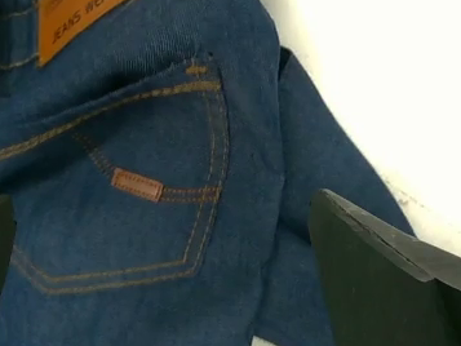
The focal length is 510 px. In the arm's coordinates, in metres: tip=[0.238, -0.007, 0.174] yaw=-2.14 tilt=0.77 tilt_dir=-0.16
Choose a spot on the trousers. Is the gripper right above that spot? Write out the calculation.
Trousers: pixel (163, 152)
Spot straight below the gripper: (239, 144)
Error right in the picture ≈ -0.038 m
Error up in the picture ≈ -0.006 m
Picture right, in the arm's axes = (cos(yaw), sin(yaw)) = (cos(-2.14), sin(-2.14)) = (-0.539, -0.842)
Picture up, in the arm's axes = (-sin(yaw), cos(yaw)) = (0.842, -0.539)
Move = error right × picture right + error up × picture up = -0.038 × (-0.539, -0.842) + (-0.006) × (0.842, -0.539) = (0.015, 0.035) m
Target = tip + move = (0.238, -0.007) + (0.015, 0.035) = (0.253, 0.028) m
Distance to move = √(0.015² + 0.035²) = 0.038 m
Lined up (within 0.02 m)? 0.038 ≥ 0.02, so no
